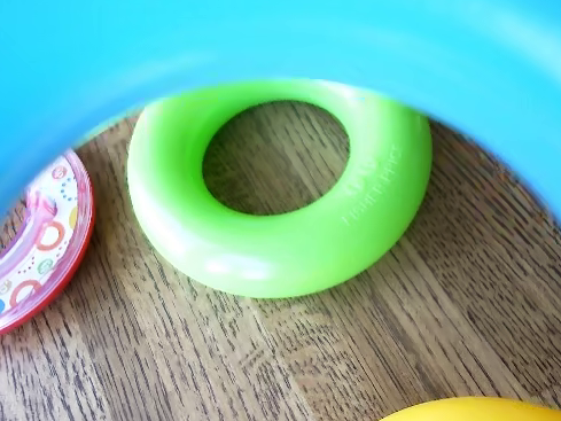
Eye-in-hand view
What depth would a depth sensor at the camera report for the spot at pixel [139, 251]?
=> 22.6 cm
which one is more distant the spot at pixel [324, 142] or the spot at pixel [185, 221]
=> the spot at pixel [324, 142]
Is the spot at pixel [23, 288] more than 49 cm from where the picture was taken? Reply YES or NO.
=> NO
